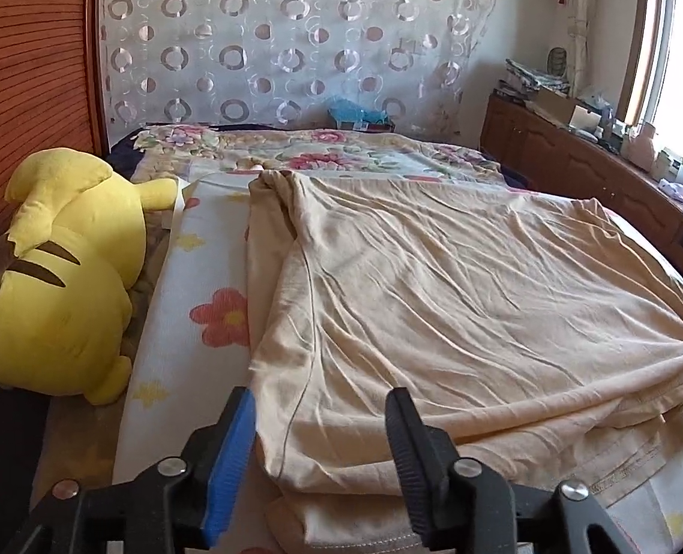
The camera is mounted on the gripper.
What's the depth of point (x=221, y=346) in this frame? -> Around 0.195 m.
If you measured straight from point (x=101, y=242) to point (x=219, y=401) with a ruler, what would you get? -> Around 0.370 m.
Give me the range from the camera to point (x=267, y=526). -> Its depth is about 0.122 m.
